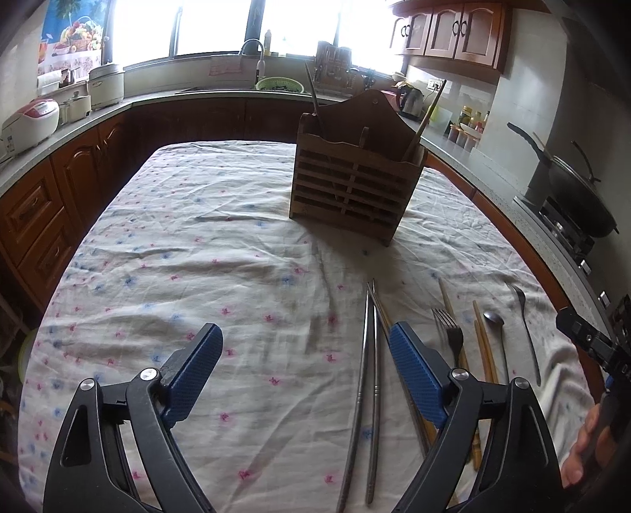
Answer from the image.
How far is the spot at pixel (397,137) from me, looking through this camera in cm?
Answer:
27.2
Depth comparison between the spot at pixel (308,280) and the spot at pixel (213,404): which is farther?
Answer:
spot at pixel (308,280)
Now find how far the spot at pixel (353,191) is from the spot at pixel (295,84). [cm]
Answer:
147.2
Looking at this photo, what's the depth of the spot at pixel (295,84) in cm?
Answer:
129.7
What's the distance to the spot at pixel (265,404) from the camera position in cm?
Answer:
15.3
